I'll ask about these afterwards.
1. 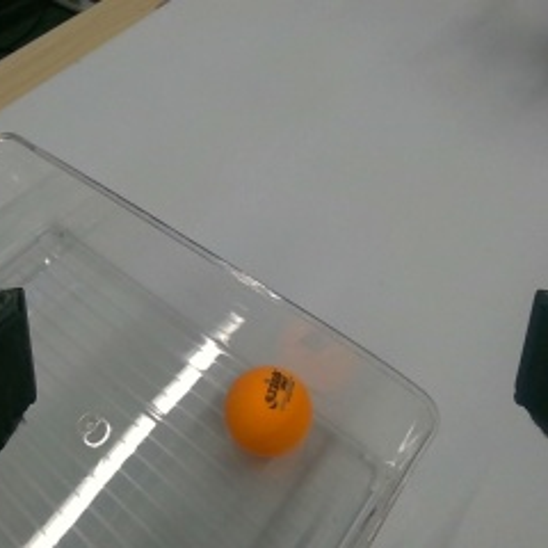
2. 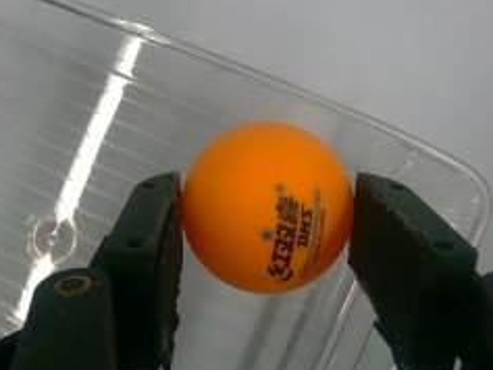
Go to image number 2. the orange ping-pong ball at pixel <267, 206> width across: 32 mm
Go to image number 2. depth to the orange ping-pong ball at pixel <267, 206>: 78 mm
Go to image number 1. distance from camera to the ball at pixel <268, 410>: 211 mm
